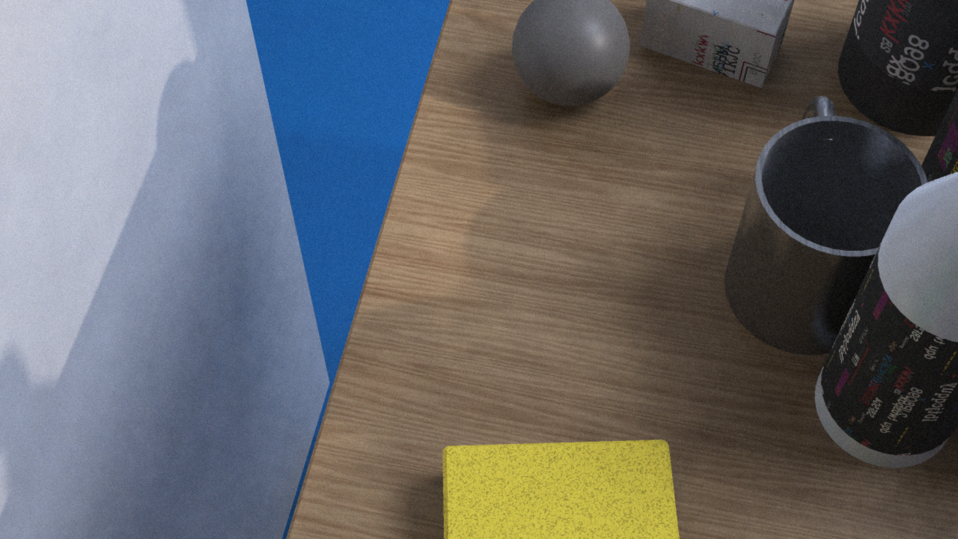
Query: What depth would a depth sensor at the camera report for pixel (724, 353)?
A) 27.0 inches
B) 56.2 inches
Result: A
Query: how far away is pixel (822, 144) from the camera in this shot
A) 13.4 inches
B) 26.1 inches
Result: B
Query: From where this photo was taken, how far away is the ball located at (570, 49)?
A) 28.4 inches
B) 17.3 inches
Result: A
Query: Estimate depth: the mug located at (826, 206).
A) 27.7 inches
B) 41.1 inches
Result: A
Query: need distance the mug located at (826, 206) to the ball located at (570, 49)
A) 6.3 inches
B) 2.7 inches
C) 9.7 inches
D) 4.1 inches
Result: A
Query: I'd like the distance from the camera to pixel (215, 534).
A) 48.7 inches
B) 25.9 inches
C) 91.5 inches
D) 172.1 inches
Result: A
